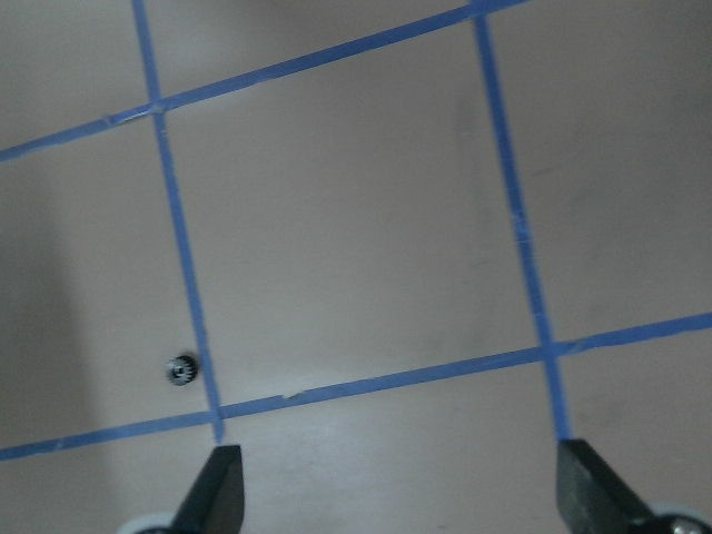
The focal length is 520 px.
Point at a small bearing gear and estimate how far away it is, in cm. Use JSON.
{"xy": [181, 369], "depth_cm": 39.4}
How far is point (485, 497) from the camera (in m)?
0.364
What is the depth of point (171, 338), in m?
0.398
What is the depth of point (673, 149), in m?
0.336
